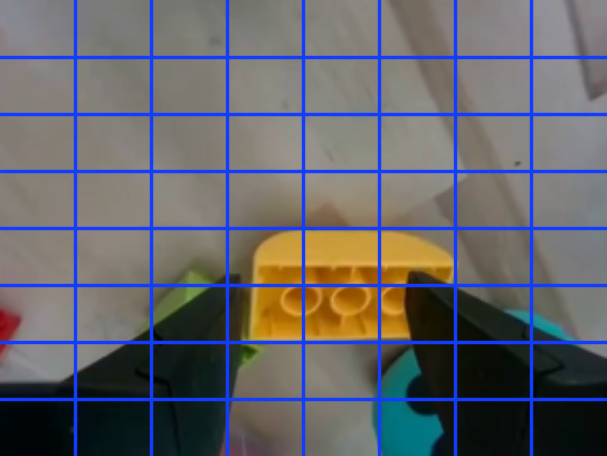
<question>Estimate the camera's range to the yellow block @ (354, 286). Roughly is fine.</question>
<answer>134 mm</answer>
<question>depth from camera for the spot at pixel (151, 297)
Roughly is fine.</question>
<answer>152 mm</answer>
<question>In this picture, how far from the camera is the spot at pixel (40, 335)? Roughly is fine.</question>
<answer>154 mm</answer>
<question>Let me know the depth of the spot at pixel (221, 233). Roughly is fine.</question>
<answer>143 mm</answer>
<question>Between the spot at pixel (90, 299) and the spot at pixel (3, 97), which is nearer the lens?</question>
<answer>the spot at pixel (3, 97)</answer>
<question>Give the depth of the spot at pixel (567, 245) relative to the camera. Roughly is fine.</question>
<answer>167 mm</answer>
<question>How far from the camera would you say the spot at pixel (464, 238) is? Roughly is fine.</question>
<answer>158 mm</answer>
